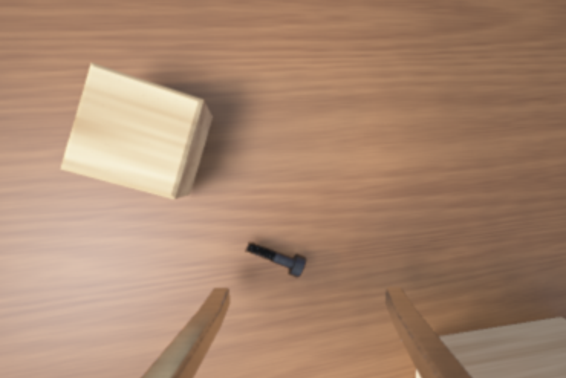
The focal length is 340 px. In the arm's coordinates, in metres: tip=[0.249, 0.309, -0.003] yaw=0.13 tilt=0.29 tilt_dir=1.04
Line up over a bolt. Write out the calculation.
Bolt: pixel (279, 257)
Going straight down, the gripper lands at: (299, 279)
Error right in the image ≈ -0.010 m
Error up in the image ≈ 0.013 m
Image right, in the arm's axes = (cos(yaw), sin(yaw)) = (cos(0.13), sin(0.13)) = (0.992, 0.130)
Image up, in the arm's axes = (-sin(yaw), cos(yaw)) = (-0.130, 0.992)
Move = error right × image right + error up × image up = -0.010 × (0.992, 0.130) + 0.013 × (-0.130, 0.992) = (-0.012, 0.012) m
Goal = tip + move = (0.249, 0.309) + (-0.012, 0.012) = (0.237, 0.321) m
Distance to move = √((-0.012)² + 0.012²) = 0.017 m
Lined up before the move (within 0.02 m)? 0.017 < 0.02, so yes
